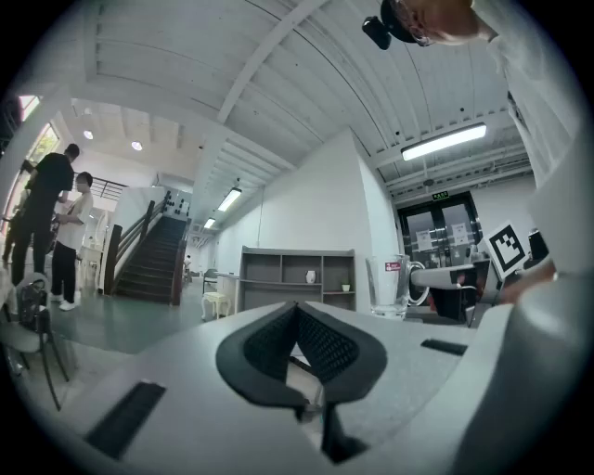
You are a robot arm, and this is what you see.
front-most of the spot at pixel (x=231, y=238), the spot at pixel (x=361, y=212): The spot at pixel (x=361, y=212).
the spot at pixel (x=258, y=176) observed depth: 9 feet.
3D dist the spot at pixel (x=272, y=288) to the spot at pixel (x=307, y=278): 1 foot.
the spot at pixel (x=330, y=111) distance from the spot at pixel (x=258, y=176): 6 feet.
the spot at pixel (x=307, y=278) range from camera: 3 feet.
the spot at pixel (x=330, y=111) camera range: 4 feet.
